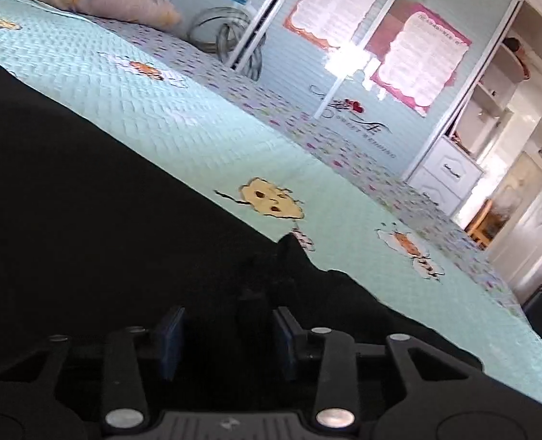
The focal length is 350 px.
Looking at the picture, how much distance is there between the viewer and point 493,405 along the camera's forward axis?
5.3cm

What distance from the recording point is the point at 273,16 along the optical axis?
2211 mm

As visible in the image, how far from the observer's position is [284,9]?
218.1cm

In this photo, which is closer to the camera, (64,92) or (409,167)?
(64,92)

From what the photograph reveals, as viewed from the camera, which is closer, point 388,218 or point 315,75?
point 388,218

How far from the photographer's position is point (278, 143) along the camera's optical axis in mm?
731

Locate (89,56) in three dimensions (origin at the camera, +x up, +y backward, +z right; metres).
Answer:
(0.316, -0.570, -0.337)

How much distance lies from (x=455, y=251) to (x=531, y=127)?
2.582 metres

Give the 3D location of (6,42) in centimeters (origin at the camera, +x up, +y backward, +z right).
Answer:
(30.7, -42.7, -43.5)

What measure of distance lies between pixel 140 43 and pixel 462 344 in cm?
111.9

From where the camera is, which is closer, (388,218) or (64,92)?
(64,92)

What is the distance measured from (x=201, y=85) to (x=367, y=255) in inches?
23.44

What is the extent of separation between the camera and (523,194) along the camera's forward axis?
9.182 ft

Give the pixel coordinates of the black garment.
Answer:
(15, 185)

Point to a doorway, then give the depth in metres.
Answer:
(520, 185), 2.795 metres

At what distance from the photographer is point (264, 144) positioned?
66.1 cm

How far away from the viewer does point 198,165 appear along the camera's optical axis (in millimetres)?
424

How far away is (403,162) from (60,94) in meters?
2.275

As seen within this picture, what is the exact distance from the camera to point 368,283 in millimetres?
423
